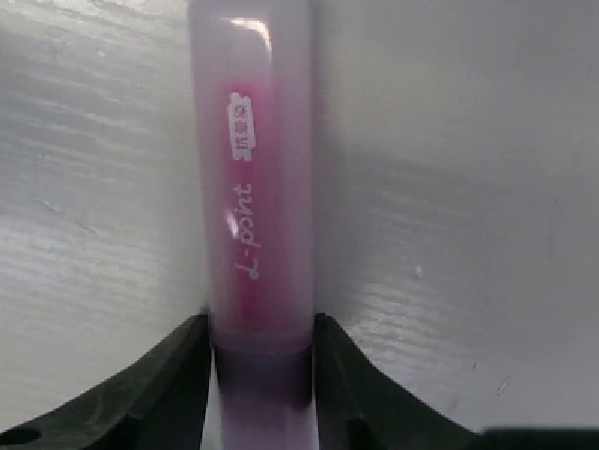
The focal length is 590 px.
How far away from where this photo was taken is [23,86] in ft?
0.41

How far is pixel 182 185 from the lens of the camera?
0.13 metres

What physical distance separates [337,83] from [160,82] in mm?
38

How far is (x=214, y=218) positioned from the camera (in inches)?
5.11

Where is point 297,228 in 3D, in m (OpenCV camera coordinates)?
(-0.001, 0.001, 0.129)

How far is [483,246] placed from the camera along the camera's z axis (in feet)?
0.47

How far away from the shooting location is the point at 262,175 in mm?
122

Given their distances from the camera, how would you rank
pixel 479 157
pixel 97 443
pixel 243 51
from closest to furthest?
1. pixel 97 443
2. pixel 243 51
3. pixel 479 157

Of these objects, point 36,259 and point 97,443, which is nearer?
point 97,443

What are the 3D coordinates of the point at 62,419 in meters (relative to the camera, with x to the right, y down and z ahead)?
(-0.033, 0.027, 0.080)

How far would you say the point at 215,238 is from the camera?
13.1cm

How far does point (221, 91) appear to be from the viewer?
4.61 inches

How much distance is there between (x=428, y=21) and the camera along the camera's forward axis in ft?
0.41

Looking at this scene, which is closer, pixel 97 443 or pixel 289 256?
pixel 97 443

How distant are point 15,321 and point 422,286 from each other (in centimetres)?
10.2

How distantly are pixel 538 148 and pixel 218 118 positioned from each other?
7.2cm

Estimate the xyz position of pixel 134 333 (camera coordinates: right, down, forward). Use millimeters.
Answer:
(-42, 27, 147)

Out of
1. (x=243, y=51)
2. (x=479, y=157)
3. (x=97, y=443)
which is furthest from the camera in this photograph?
(x=479, y=157)

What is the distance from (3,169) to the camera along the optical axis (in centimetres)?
13.1

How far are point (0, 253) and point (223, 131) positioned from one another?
0.06 m

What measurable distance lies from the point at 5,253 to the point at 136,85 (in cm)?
5.2

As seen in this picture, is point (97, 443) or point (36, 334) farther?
point (36, 334)

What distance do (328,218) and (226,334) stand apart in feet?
0.12
